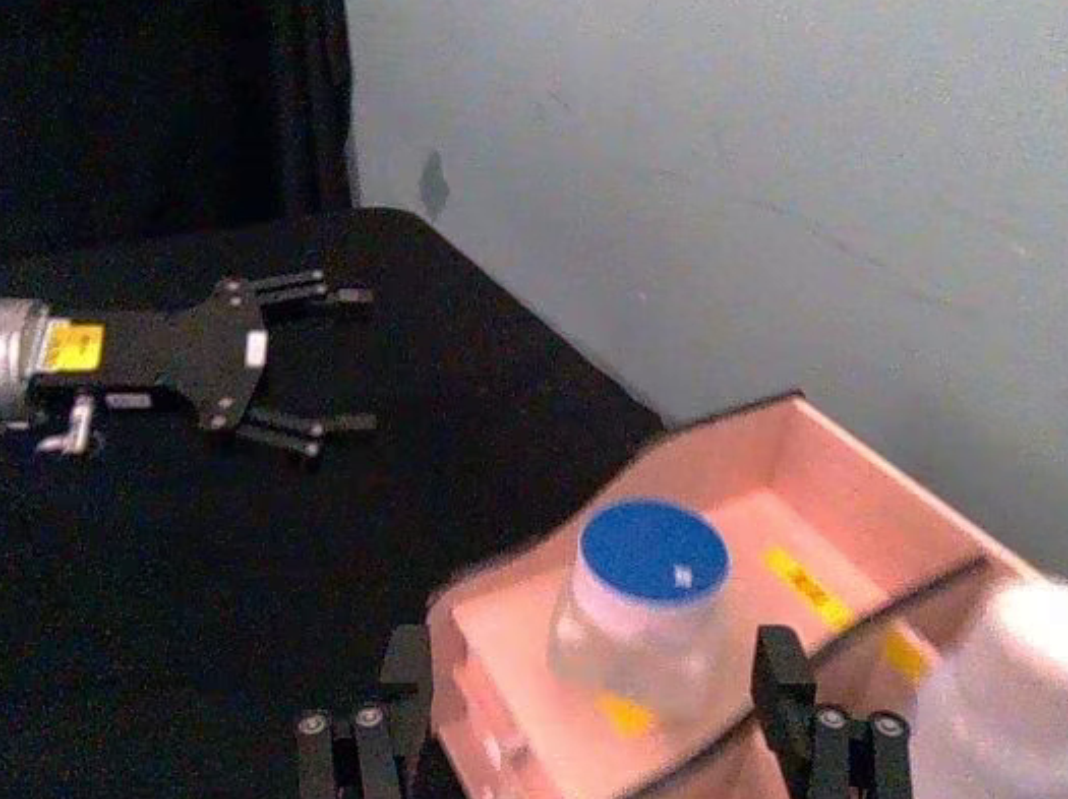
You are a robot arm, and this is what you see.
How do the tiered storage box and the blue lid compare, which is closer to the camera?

I'd say the blue lid.

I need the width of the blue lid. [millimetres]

48 mm

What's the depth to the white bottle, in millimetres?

Looks like 194 mm.

